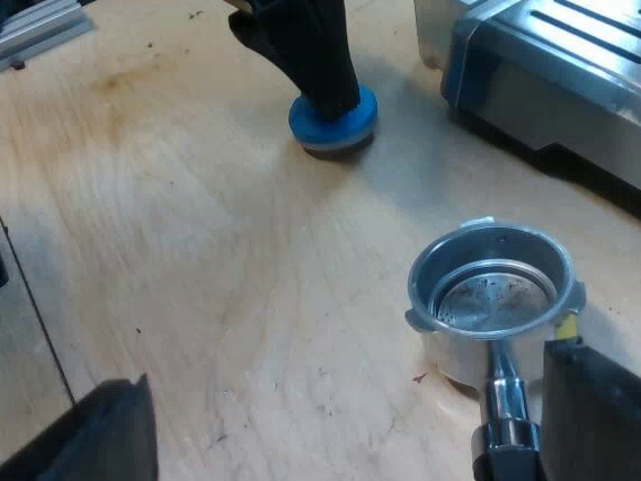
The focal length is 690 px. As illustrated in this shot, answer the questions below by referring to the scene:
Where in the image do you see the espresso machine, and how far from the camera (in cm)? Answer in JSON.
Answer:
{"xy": [572, 63], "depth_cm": 30.3}

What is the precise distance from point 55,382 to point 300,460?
0.406 ft

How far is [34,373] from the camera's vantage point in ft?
1.044

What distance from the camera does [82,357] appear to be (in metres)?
0.319

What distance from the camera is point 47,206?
0.406m

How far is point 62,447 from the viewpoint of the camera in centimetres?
8.1

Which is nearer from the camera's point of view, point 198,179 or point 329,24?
point 329,24

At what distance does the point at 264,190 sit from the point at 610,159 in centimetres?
17.5

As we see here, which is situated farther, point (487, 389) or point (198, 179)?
point (198, 179)

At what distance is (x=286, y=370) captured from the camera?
291mm

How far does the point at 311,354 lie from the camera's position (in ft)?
0.964

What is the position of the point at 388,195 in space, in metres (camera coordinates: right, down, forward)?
(0.035, -0.023, 0.354)

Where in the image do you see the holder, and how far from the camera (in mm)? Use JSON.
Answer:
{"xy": [492, 294], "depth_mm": 272}

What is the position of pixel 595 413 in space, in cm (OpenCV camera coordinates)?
(3.7, 2.3, 9.1)

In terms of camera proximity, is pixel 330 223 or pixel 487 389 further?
pixel 330 223

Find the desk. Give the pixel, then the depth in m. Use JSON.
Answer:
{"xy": [188, 255], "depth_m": 0.353}

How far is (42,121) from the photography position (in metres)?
0.473

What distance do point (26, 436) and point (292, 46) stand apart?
0.208 m

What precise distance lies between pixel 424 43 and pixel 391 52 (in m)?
0.030

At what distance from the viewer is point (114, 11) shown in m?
0.571
